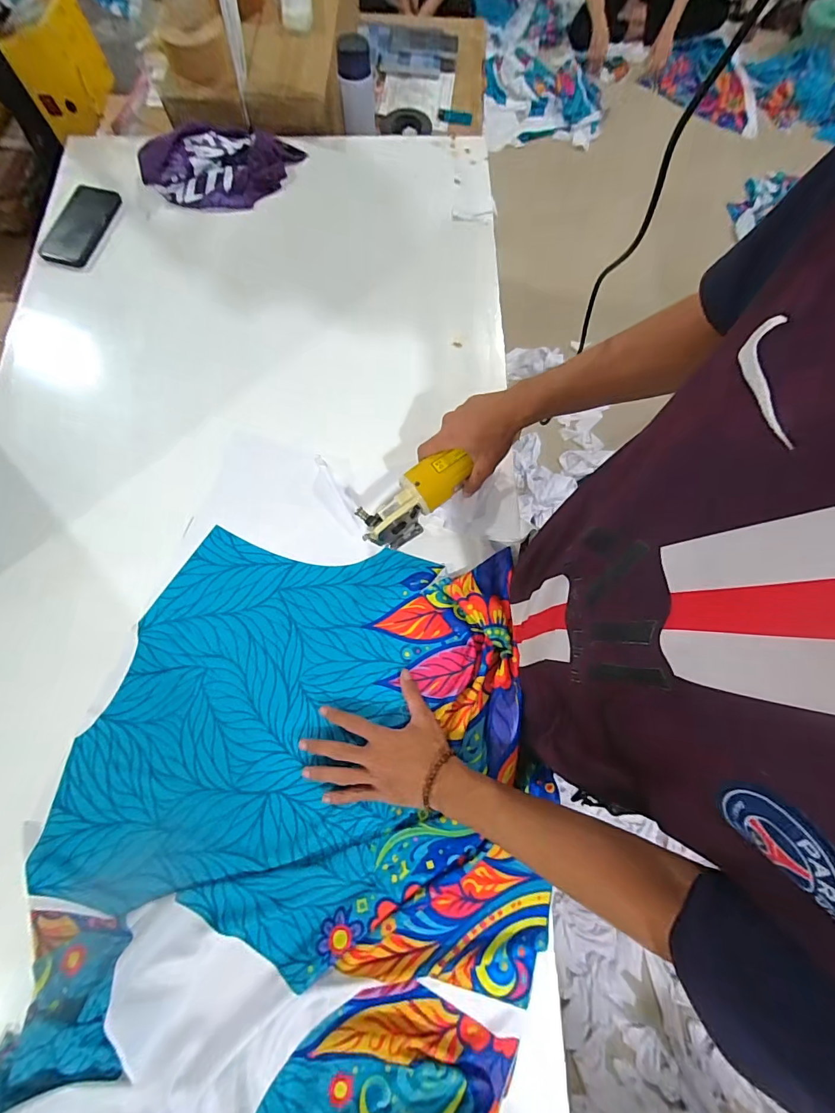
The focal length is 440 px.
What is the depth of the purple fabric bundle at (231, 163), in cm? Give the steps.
Endpoints: (137, 158), (287, 176)
Actual size ≈ 27.3 cm
Apparent size = √((287 - 137)² + (176 - 158)²) = 151 px
Depth = focal length · actual size / apparent size = 440 · 27.3 / 151 = 79.5 cm
